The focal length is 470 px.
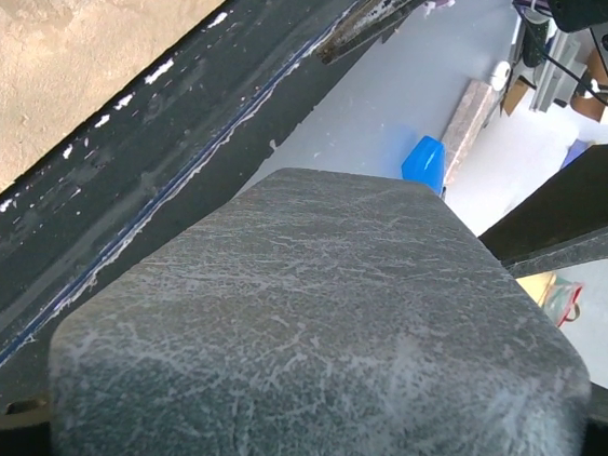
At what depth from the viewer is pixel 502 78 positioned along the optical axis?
738 millimetres

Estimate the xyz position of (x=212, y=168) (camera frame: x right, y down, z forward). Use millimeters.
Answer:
(-55, -37, 296)

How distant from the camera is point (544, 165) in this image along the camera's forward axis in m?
2.521

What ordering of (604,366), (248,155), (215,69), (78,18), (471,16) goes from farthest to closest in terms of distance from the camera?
(604,366) > (471,16) > (248,155) > (215,69) > (78,18)

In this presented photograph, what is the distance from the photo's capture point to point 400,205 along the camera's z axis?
13.1cm

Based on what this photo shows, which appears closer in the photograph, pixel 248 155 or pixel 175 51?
pixel 175 51

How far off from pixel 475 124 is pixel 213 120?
517mm

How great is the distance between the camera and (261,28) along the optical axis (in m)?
0.279

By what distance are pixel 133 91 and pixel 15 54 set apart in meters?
0.052

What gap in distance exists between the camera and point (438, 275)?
0.075m

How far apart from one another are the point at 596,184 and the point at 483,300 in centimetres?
9.3

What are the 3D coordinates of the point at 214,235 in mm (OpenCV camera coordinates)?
(-17, 1, 91)

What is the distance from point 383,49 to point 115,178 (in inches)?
10.38

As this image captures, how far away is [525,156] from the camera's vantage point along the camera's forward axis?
2.566 m

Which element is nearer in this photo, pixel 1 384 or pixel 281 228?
pixel 281 228

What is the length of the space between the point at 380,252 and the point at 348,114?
342 mm

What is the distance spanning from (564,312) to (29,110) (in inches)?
97.24

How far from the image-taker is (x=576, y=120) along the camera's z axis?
102.37 inches

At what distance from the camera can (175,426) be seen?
0.051 m

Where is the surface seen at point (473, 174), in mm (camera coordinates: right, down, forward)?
(979, -309, 2575)

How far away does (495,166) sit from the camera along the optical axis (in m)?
2.574

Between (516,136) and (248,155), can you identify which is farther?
(516,136)

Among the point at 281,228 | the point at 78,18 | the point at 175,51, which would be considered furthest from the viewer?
the point at 175,51
